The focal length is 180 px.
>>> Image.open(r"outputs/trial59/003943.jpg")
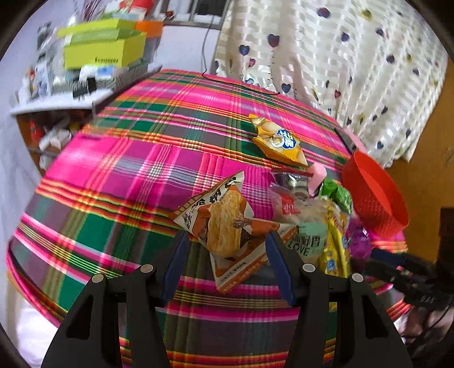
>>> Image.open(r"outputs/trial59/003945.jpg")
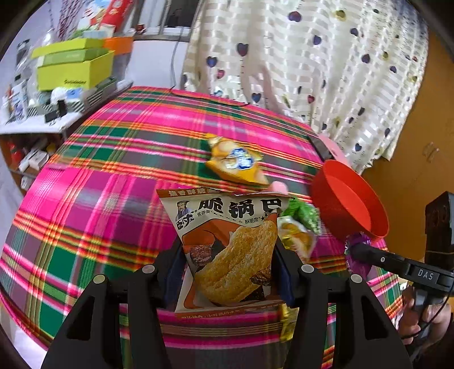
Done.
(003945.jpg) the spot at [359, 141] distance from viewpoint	75 centimetres
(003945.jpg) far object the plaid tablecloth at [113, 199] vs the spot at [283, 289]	The plaid tablecloth at [113, 199]
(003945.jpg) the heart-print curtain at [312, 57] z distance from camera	52 centimetres
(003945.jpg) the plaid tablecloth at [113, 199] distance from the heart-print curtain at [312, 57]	85 centimetres
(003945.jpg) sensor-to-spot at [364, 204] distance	36 centimetres
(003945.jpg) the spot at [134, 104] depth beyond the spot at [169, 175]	14 centimetres
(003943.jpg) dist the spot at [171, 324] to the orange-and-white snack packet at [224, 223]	10 centimetres
